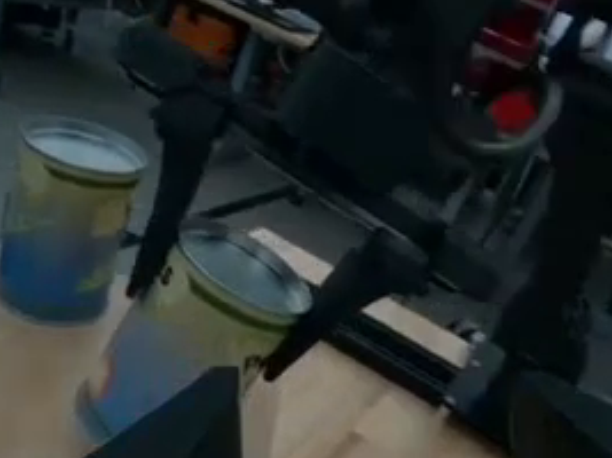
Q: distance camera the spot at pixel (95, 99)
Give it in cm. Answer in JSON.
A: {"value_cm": 422.0}
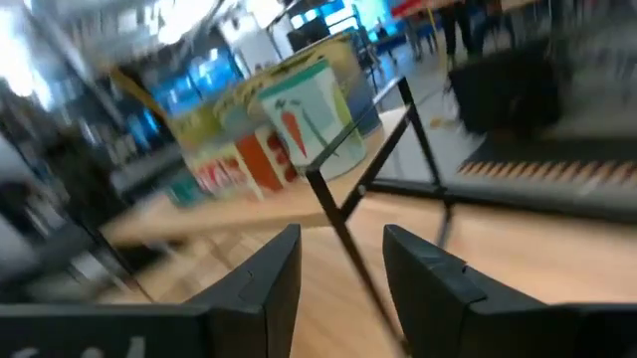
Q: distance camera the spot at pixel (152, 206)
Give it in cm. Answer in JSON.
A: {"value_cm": 47.9}
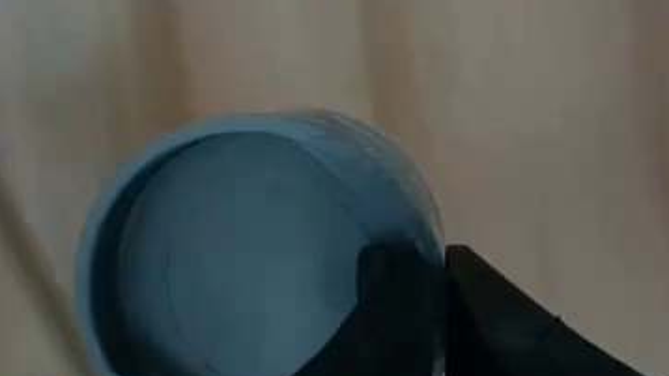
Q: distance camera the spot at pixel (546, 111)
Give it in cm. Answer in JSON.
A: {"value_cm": 27.7}
